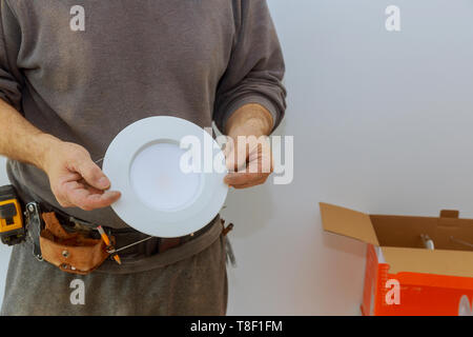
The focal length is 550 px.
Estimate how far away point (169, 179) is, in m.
0.833
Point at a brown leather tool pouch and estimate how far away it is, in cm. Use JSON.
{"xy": [70, 248], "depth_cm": 88.8}
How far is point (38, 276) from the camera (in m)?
0.945
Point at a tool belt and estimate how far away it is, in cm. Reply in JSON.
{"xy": [86, 240], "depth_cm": 91.5}
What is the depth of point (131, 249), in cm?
95.6
